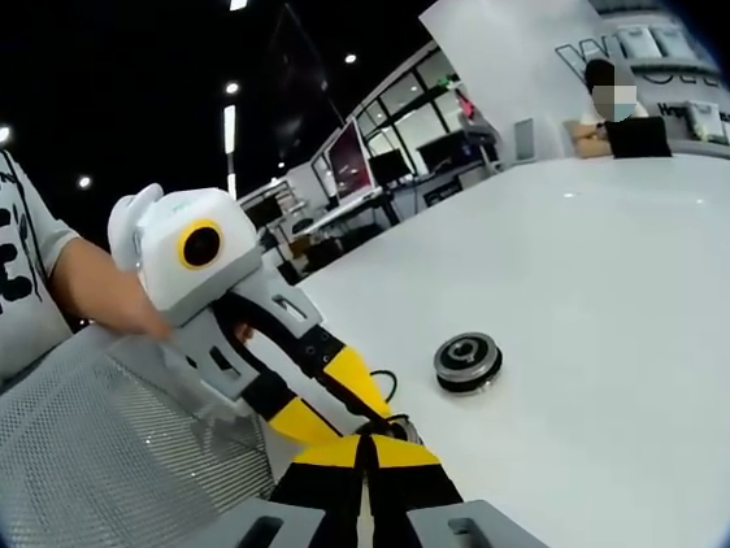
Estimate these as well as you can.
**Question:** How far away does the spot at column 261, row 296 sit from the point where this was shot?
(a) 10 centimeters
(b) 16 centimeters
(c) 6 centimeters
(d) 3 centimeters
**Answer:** (b) 16 centimeters

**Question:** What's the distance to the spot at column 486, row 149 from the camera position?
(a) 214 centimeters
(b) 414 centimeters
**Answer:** (a) 214 centimeters

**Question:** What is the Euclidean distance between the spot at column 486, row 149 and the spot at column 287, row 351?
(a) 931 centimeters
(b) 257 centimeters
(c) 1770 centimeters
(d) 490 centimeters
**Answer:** (b) 257 centimeters

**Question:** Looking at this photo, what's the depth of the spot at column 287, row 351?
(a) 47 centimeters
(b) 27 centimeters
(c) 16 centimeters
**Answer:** (c) 16 centimeters

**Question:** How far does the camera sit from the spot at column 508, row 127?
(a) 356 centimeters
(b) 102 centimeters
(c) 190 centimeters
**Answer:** (c) 190 centimeters

